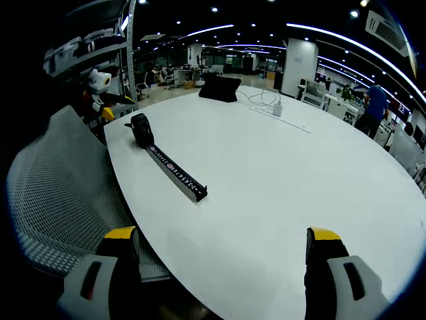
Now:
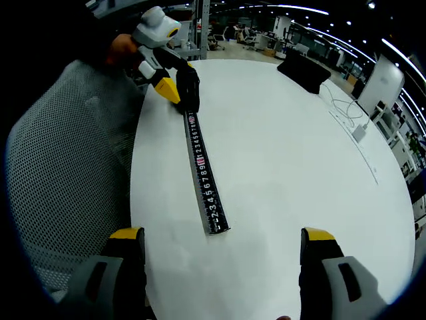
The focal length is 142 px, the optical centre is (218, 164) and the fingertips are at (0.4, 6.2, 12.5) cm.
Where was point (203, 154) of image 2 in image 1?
[170, 162]
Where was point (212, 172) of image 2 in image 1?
[181, 168]
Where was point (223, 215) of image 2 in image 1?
[198, 184]
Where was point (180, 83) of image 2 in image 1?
[134, 125]
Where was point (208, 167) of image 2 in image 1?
[177, 167]
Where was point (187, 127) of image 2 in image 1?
[151, 153]
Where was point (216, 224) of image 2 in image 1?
[197, 192]
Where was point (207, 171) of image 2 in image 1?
[177, 169]
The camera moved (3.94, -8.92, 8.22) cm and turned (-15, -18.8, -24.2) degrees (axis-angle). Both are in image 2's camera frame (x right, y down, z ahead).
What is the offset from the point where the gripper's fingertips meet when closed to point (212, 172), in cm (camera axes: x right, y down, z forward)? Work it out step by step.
Match in image 1: (181, 168)
Lens distortion: small
Corrected for the turn = (181, 168) rotated by (15, 18.8, 24.2) degrees = (236, 125)
Parallax in y = 125 - 172 = -47 px
Pixels from centre = 125 - 164 = -39 px
Depth = (focal length * move down - pixels from centre * move ahead) / parallax = (142 * (-8.92) - (-39) * 8.22) / (-47) = (-1266.64 - (-320.58)) / (-47) = -946.06 / (-47) = 20.1 cm
Right of the camera = (x - centre x) * depth / focal length = (212 - 218) * 20.1 / 142 = -0.8 cm
Down from the camera = (y - centre y) * depth / focal length = (172 - 164) * 20.1 / 142 = 1.1 cm
Offset = (right, down, depth) - fingertips = (-0.8, 1.1, 20.1) - (0.4, 6.2, 12.5) = (-1.2, -5.1, 7.6) cm
Would closing now pinch that exact spot? no
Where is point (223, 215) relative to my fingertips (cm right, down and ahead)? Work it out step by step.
Match in image 1: (198, 184)
Lens distortion: small
Corrected for the turn = (198, 184) rotated by (15, 18.8, 24.2) degrees = (245, 147)
Parallax in y = 147 - 215 = -68 px
Pixels from centre = 147 - 164 = -17 px
Depth = (focal length * move down - pixels from centre * move ahead) / parallax = (142 * (-8.92) - (-17) * 8.22) / (-68) = (-1266.64 - (-139.74)) / (-68) = -1126.9 / (-68) = 16.6 cm
Right of the camera ~ 0.6 cm
Down from the camera ~ 6.2 cm
Offset = (right, down, depth) - fingertips = (0.6, 6.2, 16.6) - (0.4, 6.2, 12.5) = (0.2, 0.0, 4.1) cm
Would closing now pinch that exact spot? no
